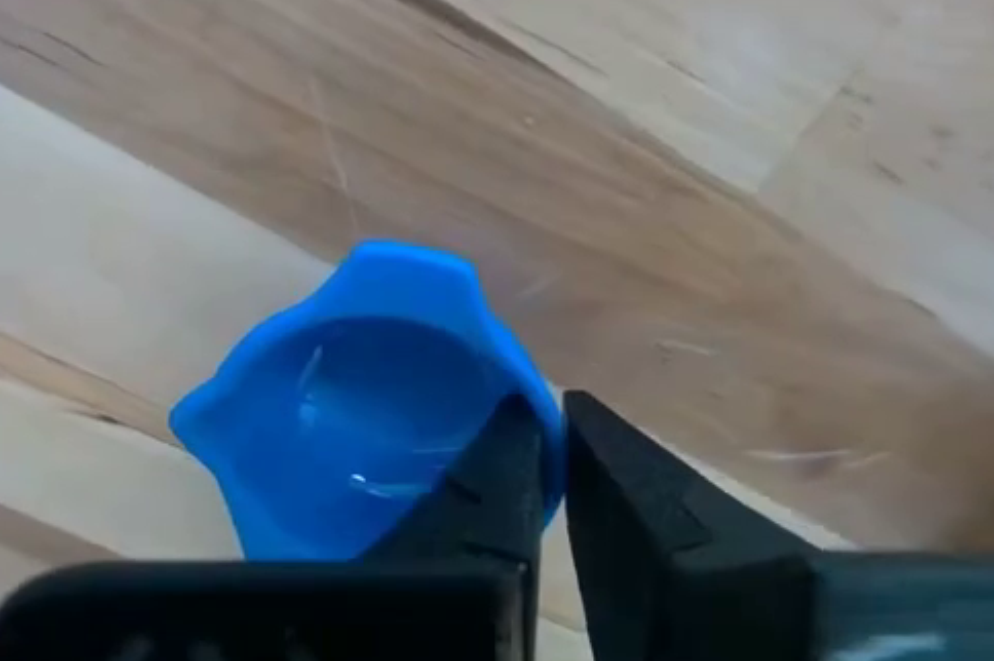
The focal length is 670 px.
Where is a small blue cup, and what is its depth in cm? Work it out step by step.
Pixel: (343, 405)
Opposite edges: (233, 518), (519, 343)
Span in pixels = √((519 − 233)² + (518 − 343)²) = 335 px
Real span ≈ 5.3 cm
Distance = focal length × real span / span in pixels = 670 × 5.3 / 335 = 10.6 cm
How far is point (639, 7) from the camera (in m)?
0.090
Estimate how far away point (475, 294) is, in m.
0.103
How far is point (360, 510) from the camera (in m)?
0.113
